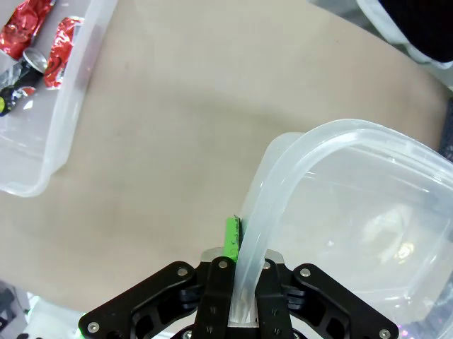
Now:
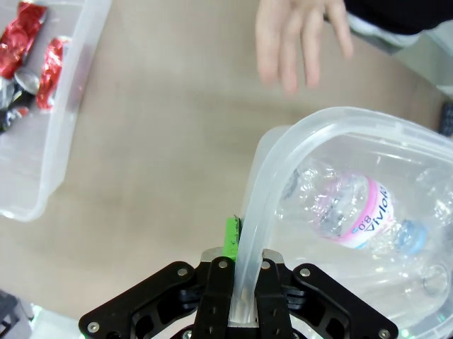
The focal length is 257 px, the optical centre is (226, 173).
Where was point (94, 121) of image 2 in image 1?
[101, 102]
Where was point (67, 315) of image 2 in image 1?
[65, 306]
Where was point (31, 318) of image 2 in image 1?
[27, 310]
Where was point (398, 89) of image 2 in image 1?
[401, 80]
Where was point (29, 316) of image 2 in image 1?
[25, 308]
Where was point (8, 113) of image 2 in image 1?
[14, 92]
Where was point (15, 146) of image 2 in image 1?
[19, 127]
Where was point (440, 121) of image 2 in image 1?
[443, 115]
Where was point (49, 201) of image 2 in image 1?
[51, 183]
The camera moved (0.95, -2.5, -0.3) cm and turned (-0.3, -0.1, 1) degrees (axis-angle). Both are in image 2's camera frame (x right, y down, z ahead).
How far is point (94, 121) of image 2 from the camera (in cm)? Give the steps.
In image 1: (101, 102)
Lens distortion: too large to triangulate
Estimated depth: about 31.6 cm
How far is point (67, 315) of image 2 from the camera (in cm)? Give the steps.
In image 1: (65, 306)
Lens distortion: too large to triangulate
Estimated depth: about 38.0 cm
